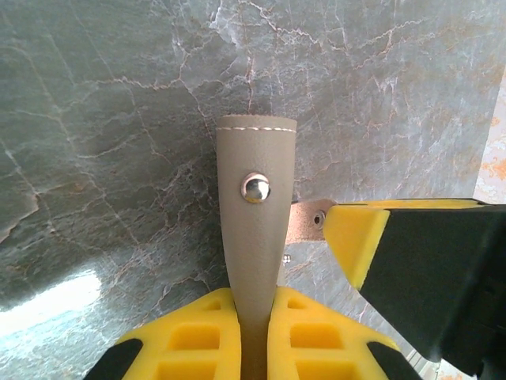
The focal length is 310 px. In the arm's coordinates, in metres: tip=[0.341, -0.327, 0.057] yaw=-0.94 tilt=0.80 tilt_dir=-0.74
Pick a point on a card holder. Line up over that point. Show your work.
Card holder: at (254, 222)
Where the gripper would land: (176, 256)
Offset right in the image: about -0.010 m, after correcting for the viewing angle (in raw pixels, the point is right of the landing spot)
Offset up in the image: about 0.033 m
Image right, in the arm's axes = (cos(yaw), sin(yaw)) = (cos(-0.94), sin(-0.94)) = (0.590, -0.808)
Image up, in the arm's axes = (-sin(yaw), cos(yaw)) = (0.808, 0.590)
Move = offset right * image right + offset up * image up = -0.010 * (0.590, -0.808) + 0.033 * (0.808, 0.590) = (0.021, 0.028) m
New position = tip + move = (0.341, -0.327) + (0.021, 0.028) = (0.362, -0.299) m
Distance to move = sqrt(0.021^2 + 0.028^2) = 0.035 m
Lined up already (within 0.02 m)? 0.035 >= 0.02, so no
